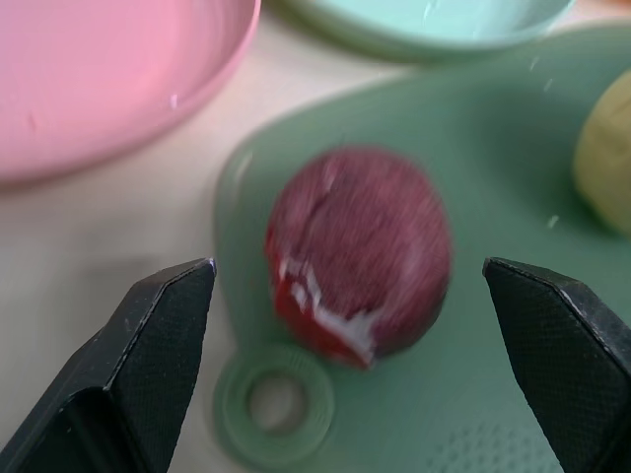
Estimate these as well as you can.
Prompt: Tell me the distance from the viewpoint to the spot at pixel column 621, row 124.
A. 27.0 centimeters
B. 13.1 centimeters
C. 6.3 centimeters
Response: B

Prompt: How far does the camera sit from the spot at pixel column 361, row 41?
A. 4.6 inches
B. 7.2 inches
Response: B

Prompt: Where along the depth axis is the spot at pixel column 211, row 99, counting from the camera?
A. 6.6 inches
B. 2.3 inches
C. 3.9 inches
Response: A

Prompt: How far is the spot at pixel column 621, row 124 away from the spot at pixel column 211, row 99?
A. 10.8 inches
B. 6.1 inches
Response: B

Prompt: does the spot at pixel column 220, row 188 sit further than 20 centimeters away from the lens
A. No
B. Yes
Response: A

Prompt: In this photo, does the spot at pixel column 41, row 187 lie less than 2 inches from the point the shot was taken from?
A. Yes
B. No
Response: B

